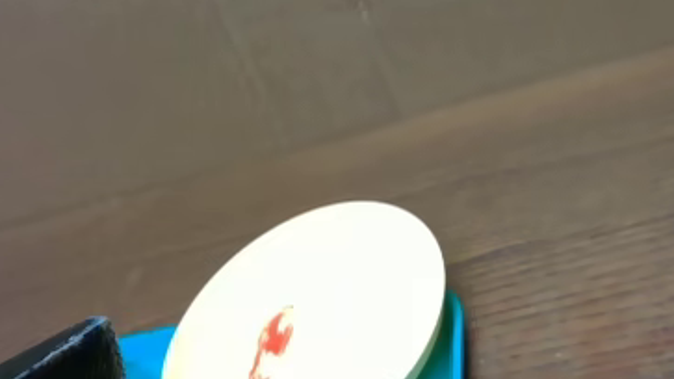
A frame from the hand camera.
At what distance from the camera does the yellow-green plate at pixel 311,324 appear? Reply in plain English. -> The depth of the yellow-green plate at pixel 311,324 is 39.8 centimeters.
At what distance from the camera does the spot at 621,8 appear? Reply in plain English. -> The depth of the spot at 621,8 is 53.5 centimeters.
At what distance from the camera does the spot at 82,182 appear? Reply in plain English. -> The depth of the spot at 82,182 is 81.8 centimeters.
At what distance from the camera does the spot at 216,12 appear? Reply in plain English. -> The depth of the spot at 216,12 is 64.4 centimeters.
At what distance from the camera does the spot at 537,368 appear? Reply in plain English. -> The depth of the spot at 537,368 is 30.9 centimeters.
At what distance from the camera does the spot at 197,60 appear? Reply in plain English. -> The depth of the spot at 197,60 is 68.1 centimeters.
